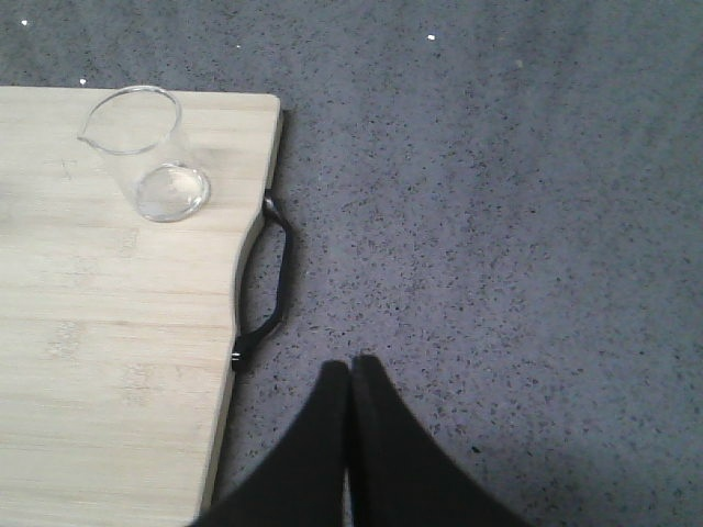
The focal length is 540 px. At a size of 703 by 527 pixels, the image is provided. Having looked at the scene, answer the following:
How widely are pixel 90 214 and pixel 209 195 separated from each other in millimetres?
68

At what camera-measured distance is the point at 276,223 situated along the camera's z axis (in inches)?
13.12

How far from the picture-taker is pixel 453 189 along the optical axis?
1.138 ft

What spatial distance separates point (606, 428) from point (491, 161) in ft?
0.58

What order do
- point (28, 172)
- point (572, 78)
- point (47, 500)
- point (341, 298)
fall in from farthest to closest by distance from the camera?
point (572, 78)
point (28, 172)
point (341, 298)
point (47, 500)

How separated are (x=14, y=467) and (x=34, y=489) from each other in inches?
0.58

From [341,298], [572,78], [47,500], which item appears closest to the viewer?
[47,500]

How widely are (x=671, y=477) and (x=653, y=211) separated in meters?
0.16

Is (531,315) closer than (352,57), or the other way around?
(531,315)

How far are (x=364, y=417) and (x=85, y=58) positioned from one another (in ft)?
1.43

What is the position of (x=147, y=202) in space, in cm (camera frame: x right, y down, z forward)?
(-11.6, -2.7, 30.1)

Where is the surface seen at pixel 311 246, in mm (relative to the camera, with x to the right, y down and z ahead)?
(-27, -3, 324)

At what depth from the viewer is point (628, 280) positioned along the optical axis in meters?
0.31

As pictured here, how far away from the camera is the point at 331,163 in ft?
1.18

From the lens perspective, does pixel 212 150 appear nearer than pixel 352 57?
Yes

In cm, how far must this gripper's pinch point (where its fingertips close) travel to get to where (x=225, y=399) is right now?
16.1

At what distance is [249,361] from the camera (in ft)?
0.93

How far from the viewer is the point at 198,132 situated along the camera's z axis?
35.3 cm

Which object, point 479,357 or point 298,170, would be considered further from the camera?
point 298,170

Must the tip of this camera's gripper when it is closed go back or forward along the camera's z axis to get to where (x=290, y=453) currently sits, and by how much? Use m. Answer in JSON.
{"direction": "back", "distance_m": 0.040}

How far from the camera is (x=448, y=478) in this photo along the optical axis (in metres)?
0.07

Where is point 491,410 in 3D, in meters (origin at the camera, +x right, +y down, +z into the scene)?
(0.068, 0.079, 0.268)

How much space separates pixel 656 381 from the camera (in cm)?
27.6

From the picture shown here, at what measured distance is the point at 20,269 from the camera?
29.5 cm

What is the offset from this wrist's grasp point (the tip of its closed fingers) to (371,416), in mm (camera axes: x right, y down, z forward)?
(2, -5, -29)

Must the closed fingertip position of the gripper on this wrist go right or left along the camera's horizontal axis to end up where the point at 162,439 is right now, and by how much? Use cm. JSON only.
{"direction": "left", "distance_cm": 8.8}

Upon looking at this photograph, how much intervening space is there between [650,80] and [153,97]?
0.35 metres
